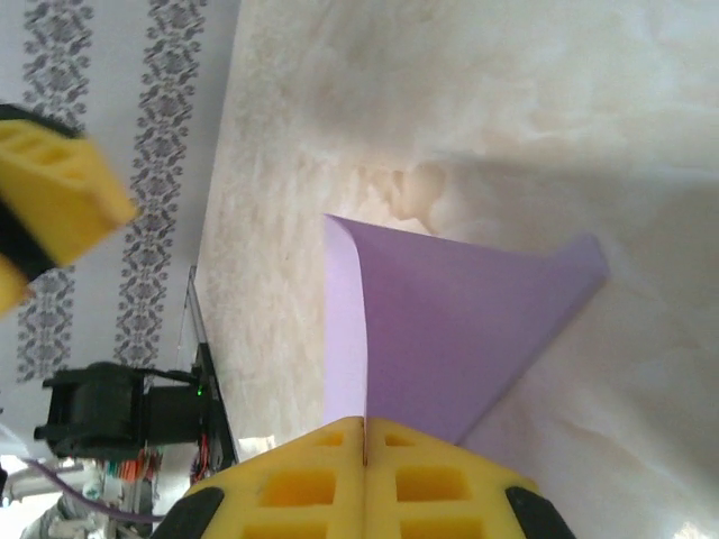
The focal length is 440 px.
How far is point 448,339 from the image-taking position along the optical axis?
125 mm

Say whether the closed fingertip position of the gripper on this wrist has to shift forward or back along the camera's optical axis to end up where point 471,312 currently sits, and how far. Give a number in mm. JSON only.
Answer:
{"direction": "forward", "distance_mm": 30}

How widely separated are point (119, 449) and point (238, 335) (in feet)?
0.503

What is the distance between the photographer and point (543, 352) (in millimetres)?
124

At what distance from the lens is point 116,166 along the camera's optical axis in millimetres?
632

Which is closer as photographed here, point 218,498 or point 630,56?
point 218,498

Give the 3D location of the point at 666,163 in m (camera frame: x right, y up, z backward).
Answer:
(0.070, 0.025, -0.099)

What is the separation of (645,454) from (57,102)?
2.345ft

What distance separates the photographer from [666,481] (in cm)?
9.4

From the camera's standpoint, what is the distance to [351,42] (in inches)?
10.05

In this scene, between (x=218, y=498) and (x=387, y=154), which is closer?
(x=218, y=498)

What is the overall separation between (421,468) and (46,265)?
7.45 inches

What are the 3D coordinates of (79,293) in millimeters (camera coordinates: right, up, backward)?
(-438, -30, -683)

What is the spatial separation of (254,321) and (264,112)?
19.5 cm

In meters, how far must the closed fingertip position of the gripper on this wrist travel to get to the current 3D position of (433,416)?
0.048

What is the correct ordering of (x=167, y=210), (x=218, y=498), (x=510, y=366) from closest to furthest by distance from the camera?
(x=218, y=498) < (x=510, y=366) < (x=167, y=210)

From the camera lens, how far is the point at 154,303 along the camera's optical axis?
0.738 m

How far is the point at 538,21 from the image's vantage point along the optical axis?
0.442 feet

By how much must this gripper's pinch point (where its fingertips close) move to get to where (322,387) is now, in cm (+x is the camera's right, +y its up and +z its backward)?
(-2.1, -2.8, -15.5)

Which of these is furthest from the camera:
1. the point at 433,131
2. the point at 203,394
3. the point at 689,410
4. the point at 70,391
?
the point at 203,394

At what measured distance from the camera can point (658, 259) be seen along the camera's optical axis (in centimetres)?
9.9

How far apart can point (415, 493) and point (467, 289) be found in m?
0.063

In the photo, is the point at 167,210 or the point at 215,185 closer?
the point at 215,185

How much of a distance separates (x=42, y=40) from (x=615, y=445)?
0.715 m

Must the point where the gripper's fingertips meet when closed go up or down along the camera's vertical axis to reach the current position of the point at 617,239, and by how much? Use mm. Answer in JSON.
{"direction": "up", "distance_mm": 44}

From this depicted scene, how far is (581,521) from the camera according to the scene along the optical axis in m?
0.109

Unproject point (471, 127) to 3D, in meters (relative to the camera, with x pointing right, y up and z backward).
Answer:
(0.040, 0.053, -0.158)
